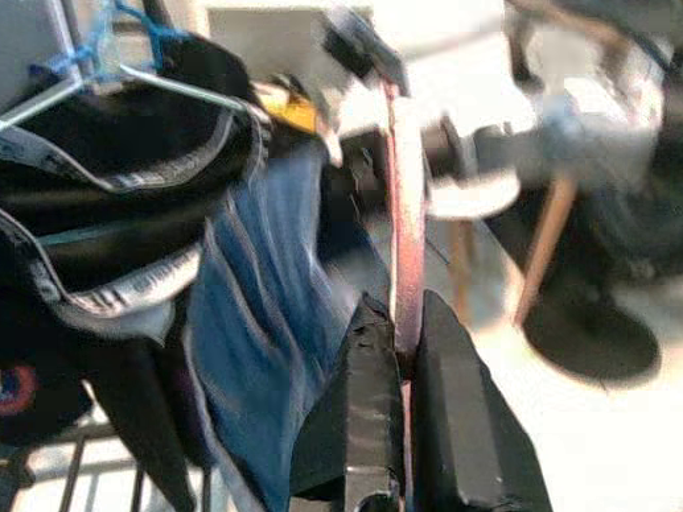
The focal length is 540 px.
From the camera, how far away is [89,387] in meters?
0.554

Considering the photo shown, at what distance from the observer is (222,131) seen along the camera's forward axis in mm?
495

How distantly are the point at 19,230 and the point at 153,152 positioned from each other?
0.141 m

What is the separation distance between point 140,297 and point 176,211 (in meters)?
0.082

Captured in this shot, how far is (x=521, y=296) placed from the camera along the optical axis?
1236 mm

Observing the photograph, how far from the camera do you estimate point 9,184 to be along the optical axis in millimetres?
392

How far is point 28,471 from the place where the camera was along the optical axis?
903mm

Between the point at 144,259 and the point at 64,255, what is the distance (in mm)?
69

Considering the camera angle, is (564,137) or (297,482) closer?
(297,482)

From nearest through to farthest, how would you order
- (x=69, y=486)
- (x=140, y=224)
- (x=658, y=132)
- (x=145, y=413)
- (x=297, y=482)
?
(x=297, y=482) → (x=658, y=132) → (x=140, y=224) → (x=145, y=413) → (x=69, y=486)

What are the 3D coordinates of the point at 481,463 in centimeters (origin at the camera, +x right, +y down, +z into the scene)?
(1.6, 2.4, 6.2)

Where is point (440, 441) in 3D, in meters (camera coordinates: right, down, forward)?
(0.012, 0.023, 0.065)

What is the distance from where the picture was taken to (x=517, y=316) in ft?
3.972

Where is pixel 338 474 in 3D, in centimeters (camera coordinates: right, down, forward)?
(0.0, 2.5, 6.2)

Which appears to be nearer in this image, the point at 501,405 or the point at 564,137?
the point at 501,405

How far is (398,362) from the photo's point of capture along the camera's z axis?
8.3cm

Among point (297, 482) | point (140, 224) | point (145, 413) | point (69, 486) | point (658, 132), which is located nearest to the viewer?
point (297, 482)

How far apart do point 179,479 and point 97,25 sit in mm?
588

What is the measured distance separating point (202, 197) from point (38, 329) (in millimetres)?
179

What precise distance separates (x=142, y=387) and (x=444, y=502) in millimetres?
614

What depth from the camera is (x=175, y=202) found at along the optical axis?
0.480 m

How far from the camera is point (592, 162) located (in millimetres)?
327

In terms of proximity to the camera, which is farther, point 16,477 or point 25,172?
point 16,477
